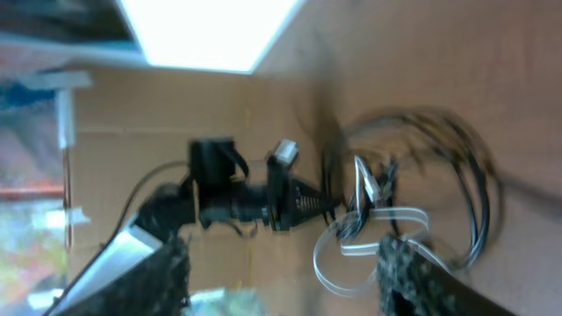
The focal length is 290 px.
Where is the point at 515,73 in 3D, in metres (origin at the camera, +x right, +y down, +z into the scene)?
(0.162, -0.057, 0.193)

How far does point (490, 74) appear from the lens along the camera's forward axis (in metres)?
0.209

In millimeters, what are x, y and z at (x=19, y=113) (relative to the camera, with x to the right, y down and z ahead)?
(-819, -137, 894)

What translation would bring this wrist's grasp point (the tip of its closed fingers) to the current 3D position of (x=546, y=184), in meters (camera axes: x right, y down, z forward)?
(0.169, -0.017, 0.082)

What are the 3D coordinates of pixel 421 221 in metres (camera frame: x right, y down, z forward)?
(0.139, 0.063, 0.276)

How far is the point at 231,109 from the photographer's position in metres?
1.066

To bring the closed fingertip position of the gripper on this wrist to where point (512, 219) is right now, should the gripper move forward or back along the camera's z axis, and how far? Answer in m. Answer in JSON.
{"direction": "forward", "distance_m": 0.102}

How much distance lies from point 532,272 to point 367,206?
0.179 m

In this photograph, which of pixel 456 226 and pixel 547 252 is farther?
pixel 456 226

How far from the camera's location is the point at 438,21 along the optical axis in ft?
0.829

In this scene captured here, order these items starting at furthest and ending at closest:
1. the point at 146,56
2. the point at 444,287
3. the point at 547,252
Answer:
the point at 146,56 > the point at 547,252 > the point at 444,287

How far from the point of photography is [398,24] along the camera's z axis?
0.302 meters

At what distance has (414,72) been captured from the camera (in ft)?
0.926

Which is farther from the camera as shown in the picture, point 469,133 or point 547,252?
point 469,133

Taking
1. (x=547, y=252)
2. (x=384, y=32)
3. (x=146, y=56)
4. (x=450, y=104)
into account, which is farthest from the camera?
(x=146, y=56)

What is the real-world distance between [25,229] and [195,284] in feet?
1.876

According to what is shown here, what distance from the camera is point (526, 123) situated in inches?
7.38

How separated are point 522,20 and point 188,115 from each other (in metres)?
0.969

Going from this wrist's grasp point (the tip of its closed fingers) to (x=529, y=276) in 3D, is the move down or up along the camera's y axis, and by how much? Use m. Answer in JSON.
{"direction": "down", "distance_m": 0.045}

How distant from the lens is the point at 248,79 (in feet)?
3.492

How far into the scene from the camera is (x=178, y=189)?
40.9cm

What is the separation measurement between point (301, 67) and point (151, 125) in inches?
25.70

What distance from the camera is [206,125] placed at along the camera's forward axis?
3.418ft

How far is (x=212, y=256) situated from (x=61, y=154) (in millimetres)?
615

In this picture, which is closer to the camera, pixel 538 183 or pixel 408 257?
pixel 408 257

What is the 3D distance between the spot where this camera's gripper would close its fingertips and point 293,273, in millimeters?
578

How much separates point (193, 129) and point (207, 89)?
6.18 inches
